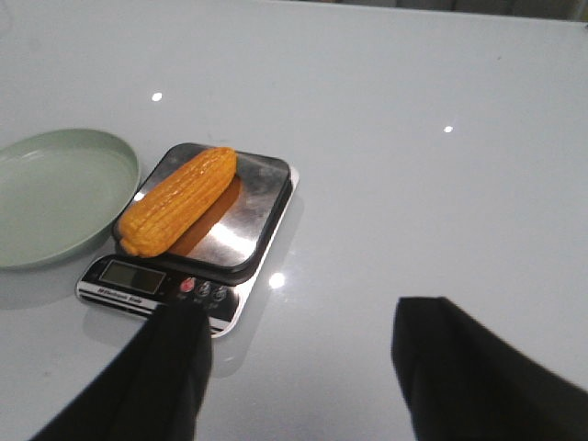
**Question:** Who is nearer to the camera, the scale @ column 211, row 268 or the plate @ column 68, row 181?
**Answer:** scale

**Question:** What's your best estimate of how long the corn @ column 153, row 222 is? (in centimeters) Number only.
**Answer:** 13.0

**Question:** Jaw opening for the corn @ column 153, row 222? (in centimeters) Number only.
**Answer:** 4.3

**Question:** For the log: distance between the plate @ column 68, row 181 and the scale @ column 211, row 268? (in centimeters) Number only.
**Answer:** 22.7

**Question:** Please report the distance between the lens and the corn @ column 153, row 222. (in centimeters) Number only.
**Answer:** 36.2

